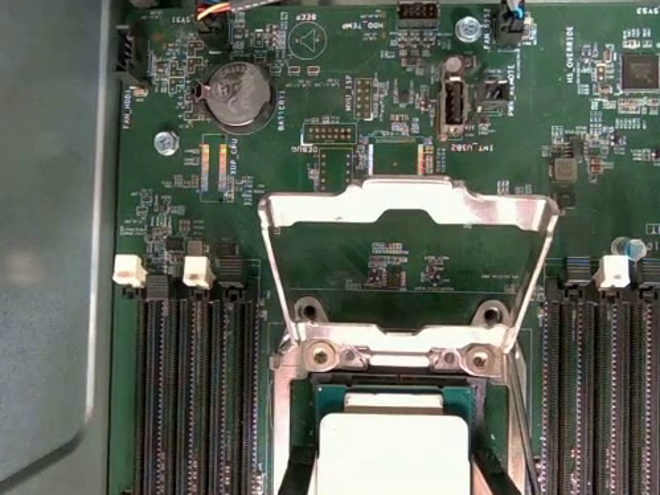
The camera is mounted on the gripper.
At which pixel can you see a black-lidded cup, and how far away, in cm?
This image doesn't seem to have a black-lidded cup in it.

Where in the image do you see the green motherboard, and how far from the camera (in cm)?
(332, 78), 16.4cm

